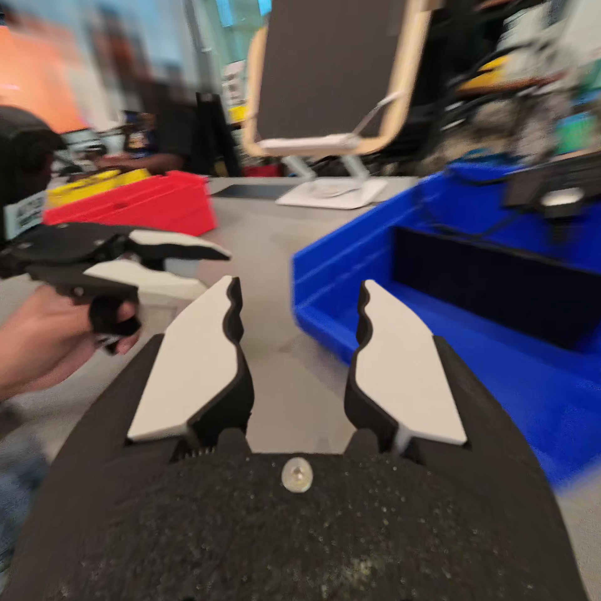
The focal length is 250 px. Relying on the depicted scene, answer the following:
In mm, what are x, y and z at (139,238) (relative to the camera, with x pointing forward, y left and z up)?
(235, 150, 57)

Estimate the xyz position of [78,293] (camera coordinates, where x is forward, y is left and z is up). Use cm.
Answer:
(17.7, 15.6, 0.5)

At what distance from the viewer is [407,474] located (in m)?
0.050

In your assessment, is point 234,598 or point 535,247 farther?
point 535,247

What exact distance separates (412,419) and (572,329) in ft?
0.804

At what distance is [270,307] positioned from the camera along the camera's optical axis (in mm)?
334

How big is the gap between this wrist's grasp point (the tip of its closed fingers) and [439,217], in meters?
0.282

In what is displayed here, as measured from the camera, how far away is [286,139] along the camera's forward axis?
49.8 cm

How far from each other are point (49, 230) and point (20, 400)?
210mm

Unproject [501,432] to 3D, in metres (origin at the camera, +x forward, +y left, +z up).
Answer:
(0.061, -0.049, -0.032)

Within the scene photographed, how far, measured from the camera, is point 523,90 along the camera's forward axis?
1.546 meters

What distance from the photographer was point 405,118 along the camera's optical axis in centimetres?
153.5

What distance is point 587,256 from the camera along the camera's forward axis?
25.3 centimetres

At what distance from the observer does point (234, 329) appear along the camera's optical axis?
0.315ft

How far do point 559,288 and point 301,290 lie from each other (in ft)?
0.684

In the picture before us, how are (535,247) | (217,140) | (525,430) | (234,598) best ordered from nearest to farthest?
(234,598) < (525,430) < (535,247) < (217,140)

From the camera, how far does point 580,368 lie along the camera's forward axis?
208 millimetres

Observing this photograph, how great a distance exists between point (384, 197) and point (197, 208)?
0.398 meters

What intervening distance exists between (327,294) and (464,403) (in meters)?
0.199

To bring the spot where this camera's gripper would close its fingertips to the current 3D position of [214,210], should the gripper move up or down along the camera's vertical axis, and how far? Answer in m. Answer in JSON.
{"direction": "up", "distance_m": 0.226}

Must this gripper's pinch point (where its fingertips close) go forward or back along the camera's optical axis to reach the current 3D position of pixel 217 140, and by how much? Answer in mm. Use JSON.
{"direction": "forward", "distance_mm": 1311}

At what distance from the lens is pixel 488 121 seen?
3618 mm

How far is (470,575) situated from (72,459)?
0.252 ft

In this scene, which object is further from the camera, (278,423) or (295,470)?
(278,423)

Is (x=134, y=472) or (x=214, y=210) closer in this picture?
(x=134, y=472)

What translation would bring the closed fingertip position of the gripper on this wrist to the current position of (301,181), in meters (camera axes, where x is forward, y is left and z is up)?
(0.596, -0.005, 0.338)

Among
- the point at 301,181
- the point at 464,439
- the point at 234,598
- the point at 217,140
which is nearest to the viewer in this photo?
the point at 234,598
